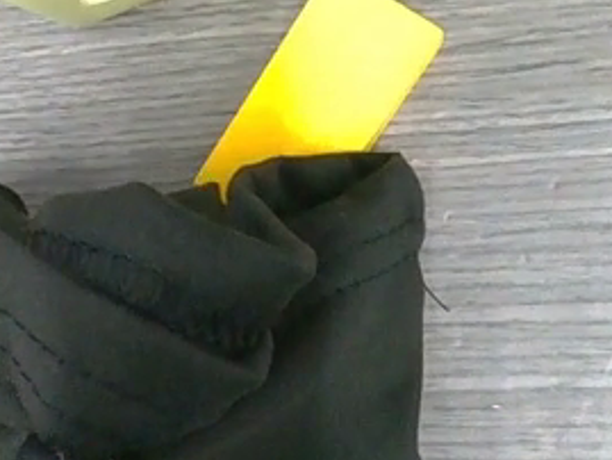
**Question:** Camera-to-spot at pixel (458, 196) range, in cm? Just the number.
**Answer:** 21

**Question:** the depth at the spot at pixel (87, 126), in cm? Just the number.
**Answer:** 22

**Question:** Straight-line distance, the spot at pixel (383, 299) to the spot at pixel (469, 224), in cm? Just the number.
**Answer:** 3

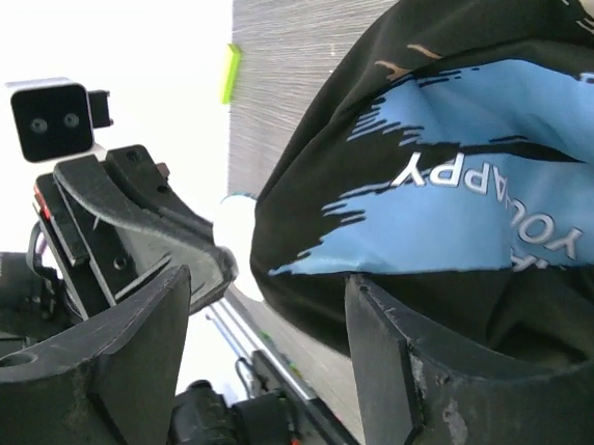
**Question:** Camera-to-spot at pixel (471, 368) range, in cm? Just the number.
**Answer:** 7

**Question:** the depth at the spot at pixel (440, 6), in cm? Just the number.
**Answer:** 16

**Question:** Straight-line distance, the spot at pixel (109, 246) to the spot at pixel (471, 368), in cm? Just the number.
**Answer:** 20

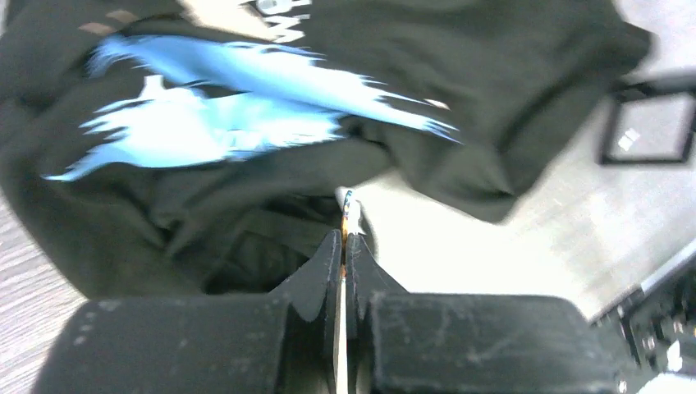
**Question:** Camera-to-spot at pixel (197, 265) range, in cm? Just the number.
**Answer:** 19

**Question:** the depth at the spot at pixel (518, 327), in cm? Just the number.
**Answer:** 3

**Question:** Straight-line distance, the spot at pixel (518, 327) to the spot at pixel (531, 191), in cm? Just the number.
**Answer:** 28

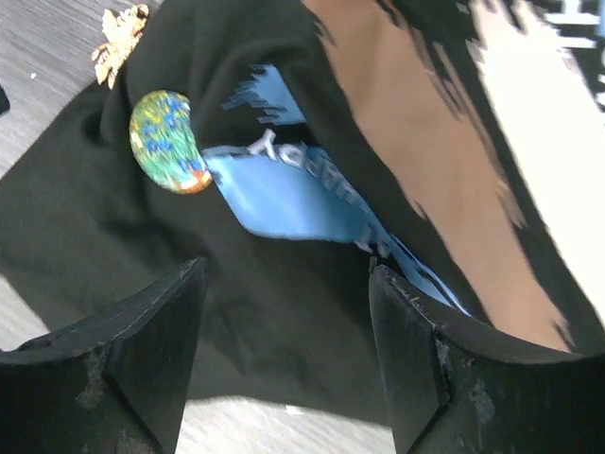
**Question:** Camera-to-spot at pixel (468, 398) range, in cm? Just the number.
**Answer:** 7

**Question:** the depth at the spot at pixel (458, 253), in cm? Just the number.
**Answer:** 15

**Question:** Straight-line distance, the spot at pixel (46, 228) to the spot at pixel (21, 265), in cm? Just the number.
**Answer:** 3

